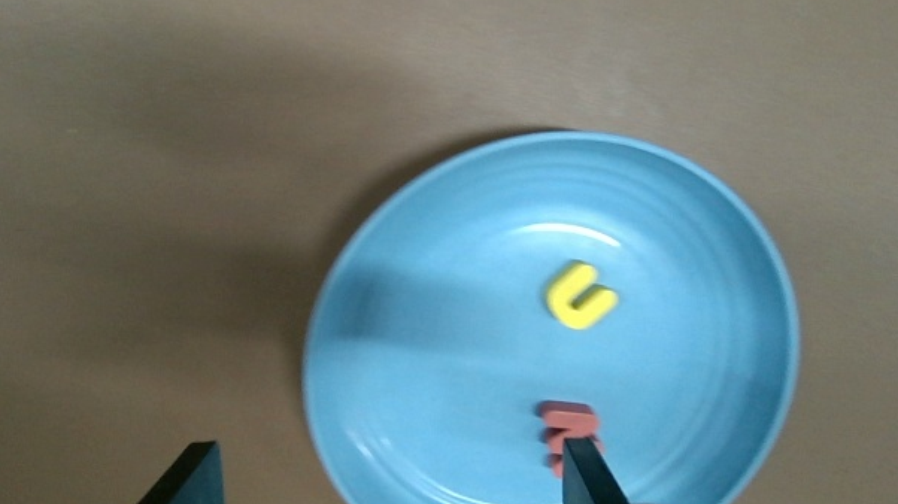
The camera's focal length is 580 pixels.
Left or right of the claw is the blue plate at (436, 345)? right
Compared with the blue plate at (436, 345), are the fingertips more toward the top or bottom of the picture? bottom
